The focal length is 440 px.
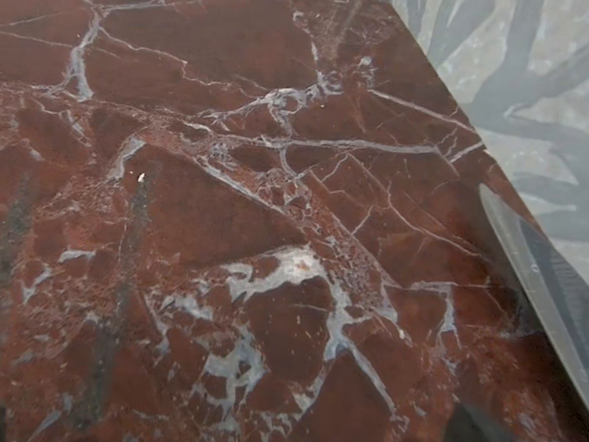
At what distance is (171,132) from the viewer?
23.0 centimetres

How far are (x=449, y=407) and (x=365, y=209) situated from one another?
0.314 ft

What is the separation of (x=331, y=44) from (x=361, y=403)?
0.787ft

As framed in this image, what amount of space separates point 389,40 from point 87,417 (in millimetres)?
333

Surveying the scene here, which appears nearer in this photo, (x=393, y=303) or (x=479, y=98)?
(x=393, y=303)

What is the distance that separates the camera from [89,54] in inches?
9.29

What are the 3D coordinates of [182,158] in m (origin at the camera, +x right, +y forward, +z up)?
(-0.060, 0.225, 0.031)

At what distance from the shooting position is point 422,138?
31.3 cm

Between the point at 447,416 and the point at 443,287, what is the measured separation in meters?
0.06

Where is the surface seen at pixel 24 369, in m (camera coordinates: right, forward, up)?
(-0.097, 0.150, -0.050)

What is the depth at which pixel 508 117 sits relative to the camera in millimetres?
382

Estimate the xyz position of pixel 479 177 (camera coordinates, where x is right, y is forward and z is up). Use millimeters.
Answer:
(118, 312, 28)

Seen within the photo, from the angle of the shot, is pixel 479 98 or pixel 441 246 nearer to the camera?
pixel 441 246

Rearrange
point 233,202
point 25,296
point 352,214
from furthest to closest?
1. point 352,214
2. point 233,202
3. point 25,296

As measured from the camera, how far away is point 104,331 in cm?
16.8

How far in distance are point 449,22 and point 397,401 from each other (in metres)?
0.34

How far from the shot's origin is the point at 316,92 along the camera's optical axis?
297mm

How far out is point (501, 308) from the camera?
258mm

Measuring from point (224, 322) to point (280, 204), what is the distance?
7.0 centimetres

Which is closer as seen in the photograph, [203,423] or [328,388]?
[203,423]

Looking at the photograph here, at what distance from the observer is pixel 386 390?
0.21m

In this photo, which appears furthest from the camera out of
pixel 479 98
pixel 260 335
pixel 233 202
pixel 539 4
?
pixel 479 98

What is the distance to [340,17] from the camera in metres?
0.36
